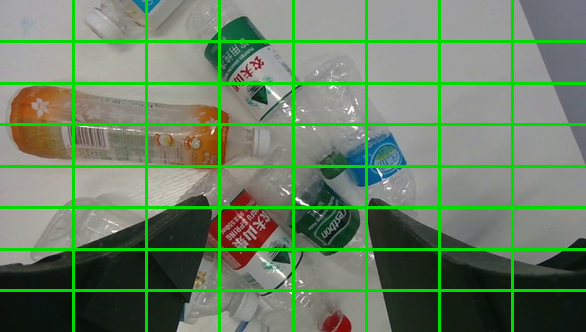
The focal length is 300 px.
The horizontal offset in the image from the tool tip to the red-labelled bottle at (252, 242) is 1.5 inches to the left.
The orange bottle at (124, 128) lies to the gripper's left.
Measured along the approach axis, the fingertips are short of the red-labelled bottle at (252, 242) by 1.6 inches.
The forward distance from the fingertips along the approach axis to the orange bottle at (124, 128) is 4.3 inches.
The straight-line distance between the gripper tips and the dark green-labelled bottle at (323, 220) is 6.3 inches.
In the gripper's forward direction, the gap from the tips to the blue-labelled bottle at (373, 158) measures 5.3 inches.
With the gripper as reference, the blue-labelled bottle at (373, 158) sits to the right.
